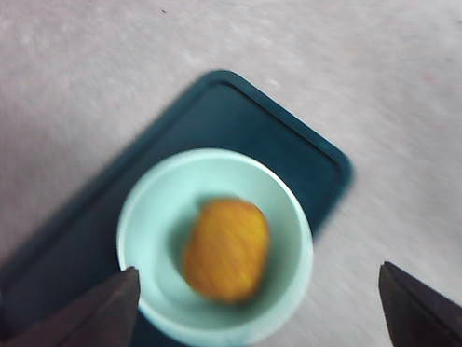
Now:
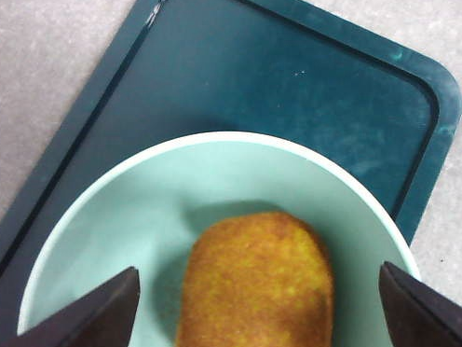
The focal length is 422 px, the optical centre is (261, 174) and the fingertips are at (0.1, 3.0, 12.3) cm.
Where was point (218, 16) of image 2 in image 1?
[234, 103]
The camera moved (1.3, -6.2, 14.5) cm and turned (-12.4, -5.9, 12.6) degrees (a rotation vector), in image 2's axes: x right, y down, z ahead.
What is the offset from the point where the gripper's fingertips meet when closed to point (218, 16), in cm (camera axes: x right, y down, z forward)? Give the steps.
In image 1: (234, 103)
Lens distortion: small
With the camera's turn undone = (234, 103) rotated by (12.4, 5.9, -12.6) degrees = (251, 8)
Parallax in x = 251 - 218 = 33 px
Pixels from centre = 251 - 261 = -10 px
Depth = (focal length * move right - pixels from centre * move ahead) / parallax = (422 * 1.3 - (-10) * 14.5) / 33 = (548.6 - (-145)) / 33 = 693.6 / 33 = 21.0 cm
Right of the camera = (x - centre x) * depth / focal length = (218 - 261) * 21.0 / 422 = -2.1 cm
Down from the camera = (y - centre y) * depth / focal length = (16 - 174) * 21.0 / 422 = -7.9 cm
From the fingertips = (right, down, depth) - fingertips = (-2.1, -7.9, 21.0) - (0.1, 3.0, 12.3) = (-2.2, -10.9, 8.7) cm
Would closing now pinch that exact spot? no
